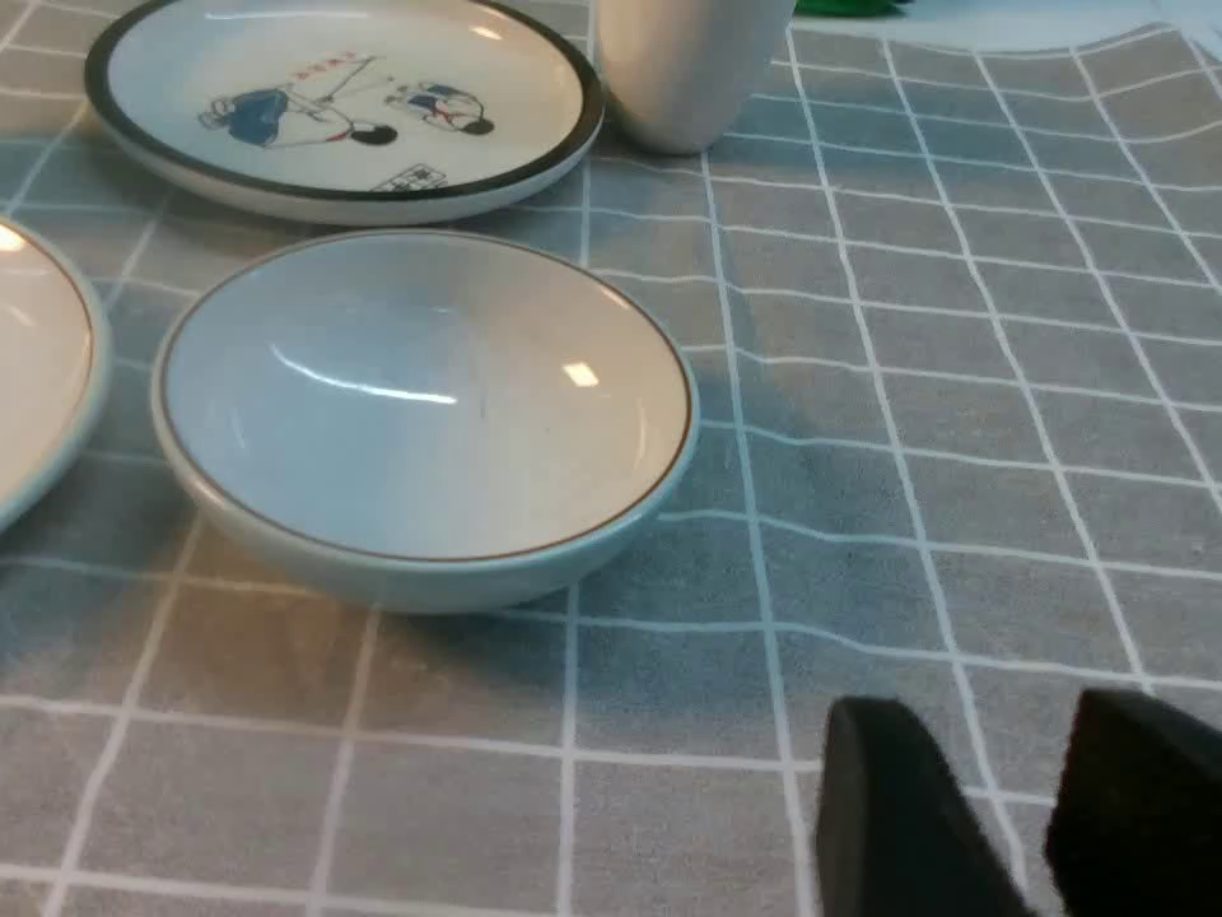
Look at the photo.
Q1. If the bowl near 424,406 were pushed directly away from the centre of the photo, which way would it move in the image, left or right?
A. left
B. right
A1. A.

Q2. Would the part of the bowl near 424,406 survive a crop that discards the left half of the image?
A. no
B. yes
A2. A.

